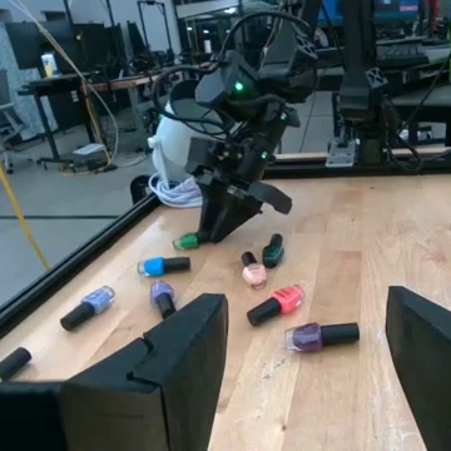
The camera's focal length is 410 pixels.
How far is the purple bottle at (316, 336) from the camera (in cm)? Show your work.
Real span ≈ 6.2 cm
Edge pixels: (286, 336), (358, 336)
Apparent span = 358 - 286 = 72 px
Depth = focal length · real span / apparent span = 410 · 6.2 / 72 = 35.3 cm
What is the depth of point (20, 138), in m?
4.23
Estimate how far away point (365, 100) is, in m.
0.67
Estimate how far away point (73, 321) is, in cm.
40.7
